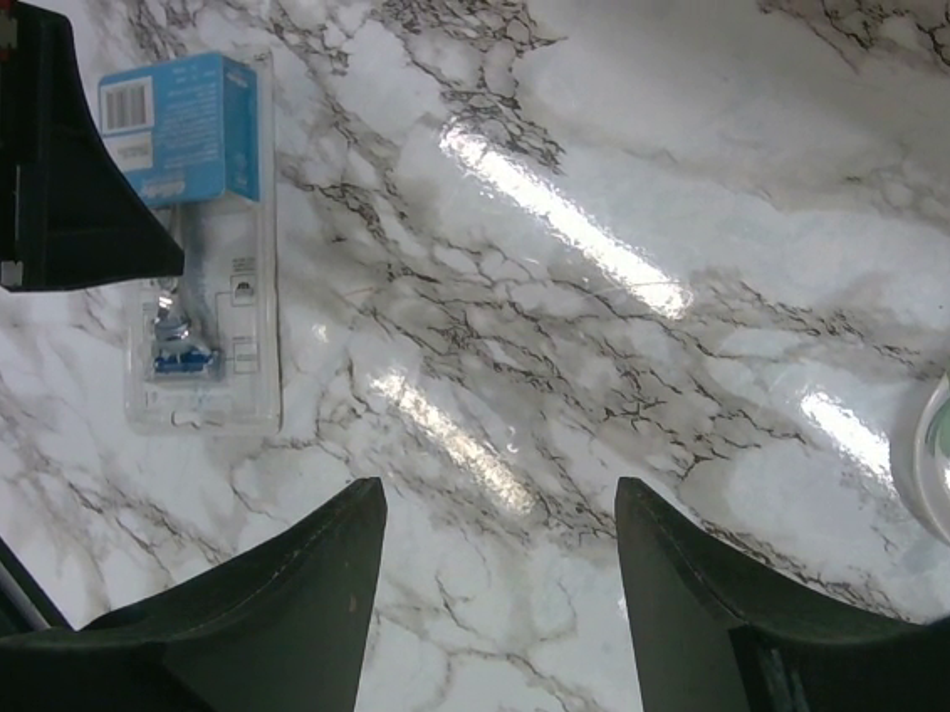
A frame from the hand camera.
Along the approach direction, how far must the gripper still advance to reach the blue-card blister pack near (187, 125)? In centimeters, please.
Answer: roughly 23 centimeters
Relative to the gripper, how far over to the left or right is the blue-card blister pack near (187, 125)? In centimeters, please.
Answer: left by 16 centimeters
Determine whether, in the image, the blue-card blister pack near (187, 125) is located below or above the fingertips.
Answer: above
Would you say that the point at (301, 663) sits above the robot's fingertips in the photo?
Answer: no
